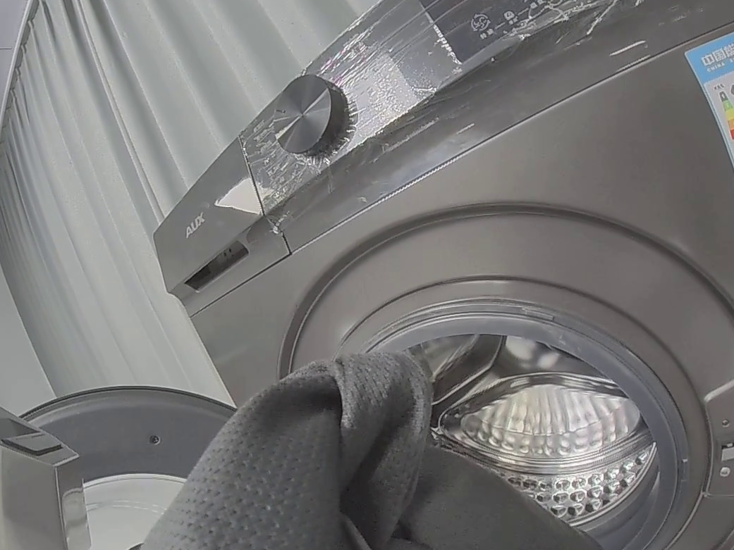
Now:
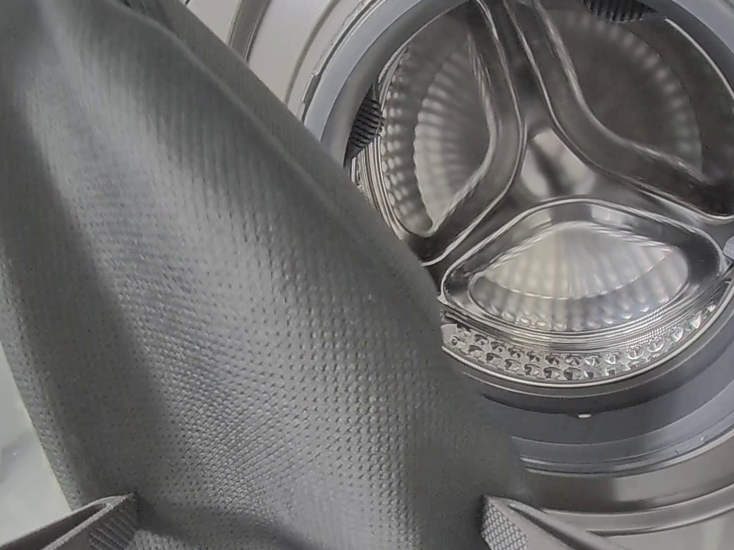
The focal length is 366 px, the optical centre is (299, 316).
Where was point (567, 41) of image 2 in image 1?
hidden
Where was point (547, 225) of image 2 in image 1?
[523, 382]
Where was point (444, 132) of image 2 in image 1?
hidden
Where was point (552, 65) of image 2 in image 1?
hidden
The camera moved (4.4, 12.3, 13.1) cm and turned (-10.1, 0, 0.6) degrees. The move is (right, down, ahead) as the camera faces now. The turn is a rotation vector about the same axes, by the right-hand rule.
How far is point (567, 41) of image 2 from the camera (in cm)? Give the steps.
In image 1: hidden, so can't triangulate
Depth by eye ≈ 28.0 cm
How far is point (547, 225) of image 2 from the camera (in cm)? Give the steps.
In image 1: (523, 382)
Lens distortion: too large to triangulate
Depth by eye ≈ 40.2 cm
